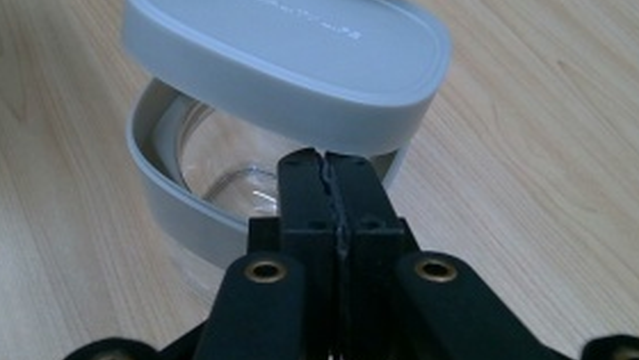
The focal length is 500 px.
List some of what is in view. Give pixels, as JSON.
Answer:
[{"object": "grey collar", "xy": [165, 181]}]

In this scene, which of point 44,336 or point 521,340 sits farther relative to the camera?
point 44,336

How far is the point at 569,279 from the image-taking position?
247 mm

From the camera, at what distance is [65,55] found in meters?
0.264

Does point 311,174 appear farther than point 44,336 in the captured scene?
No

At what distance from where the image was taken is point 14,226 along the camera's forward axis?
0.217 metres

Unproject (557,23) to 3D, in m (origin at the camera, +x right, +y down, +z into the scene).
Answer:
(0.156, -0.103, 0.332)

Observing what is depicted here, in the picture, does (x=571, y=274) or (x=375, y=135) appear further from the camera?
(x=571, y=274)

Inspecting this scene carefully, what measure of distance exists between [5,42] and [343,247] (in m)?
0.273

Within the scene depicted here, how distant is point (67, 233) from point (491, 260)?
0.199 m

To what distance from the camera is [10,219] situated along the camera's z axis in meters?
0.218

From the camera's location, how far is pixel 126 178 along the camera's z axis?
0.236 m

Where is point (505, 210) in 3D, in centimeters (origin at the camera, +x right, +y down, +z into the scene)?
(9.3, 1.5, 26.0)

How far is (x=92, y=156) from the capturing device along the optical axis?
0.239 meters

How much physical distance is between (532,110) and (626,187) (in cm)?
6.2

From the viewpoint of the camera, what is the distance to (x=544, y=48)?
32.0 cm

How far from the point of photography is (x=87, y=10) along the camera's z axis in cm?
28.2

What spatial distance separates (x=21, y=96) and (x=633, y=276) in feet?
1.051
